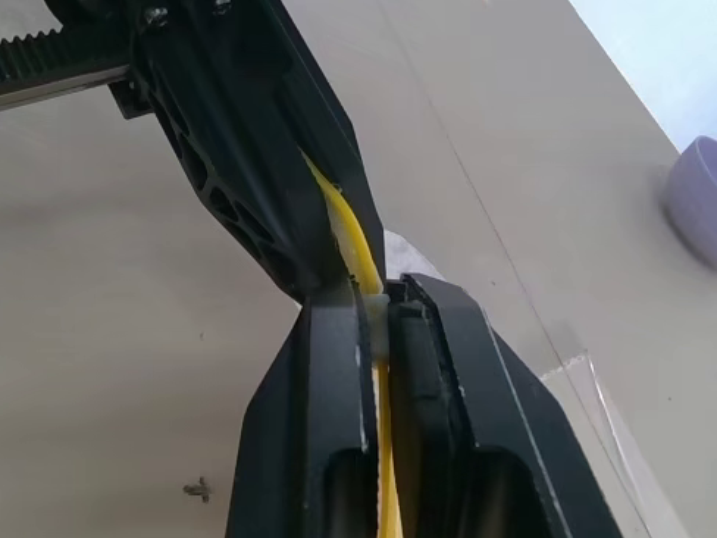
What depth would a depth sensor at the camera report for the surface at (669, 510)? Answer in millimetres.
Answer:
299 mm
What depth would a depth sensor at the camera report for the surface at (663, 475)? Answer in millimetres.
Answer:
312 mm
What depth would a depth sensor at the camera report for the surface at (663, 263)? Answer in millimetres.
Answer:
456 mm
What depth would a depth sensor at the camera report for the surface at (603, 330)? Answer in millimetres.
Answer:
355 mm
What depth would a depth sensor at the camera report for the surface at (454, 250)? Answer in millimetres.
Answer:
317 mm
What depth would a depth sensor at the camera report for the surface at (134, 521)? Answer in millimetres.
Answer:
162 mm
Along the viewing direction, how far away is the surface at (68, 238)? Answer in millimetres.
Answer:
191 mm
